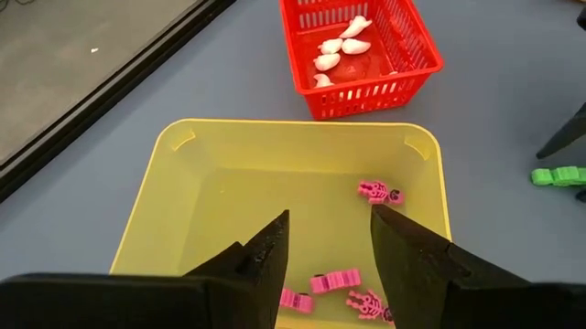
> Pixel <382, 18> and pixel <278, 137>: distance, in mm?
That's roughly 189 mm.
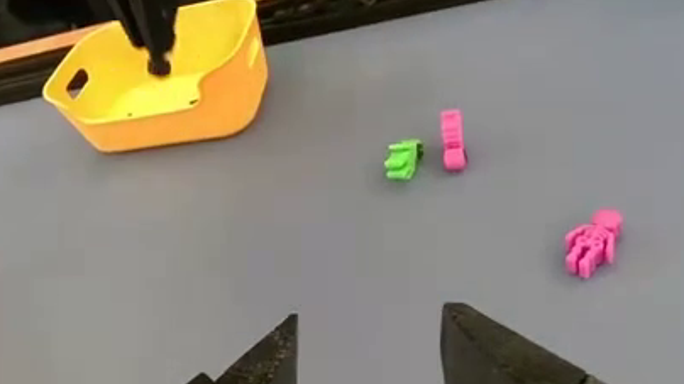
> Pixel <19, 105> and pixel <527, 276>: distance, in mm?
That's roughly 501 mm.
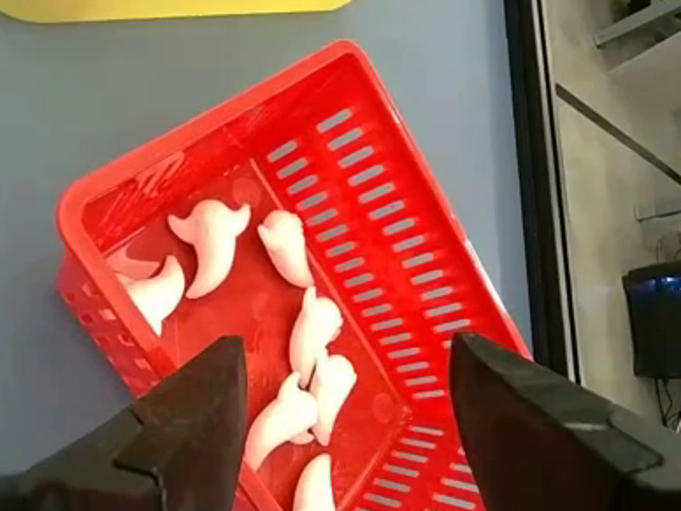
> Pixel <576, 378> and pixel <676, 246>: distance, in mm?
That's roughly 2958 mm.
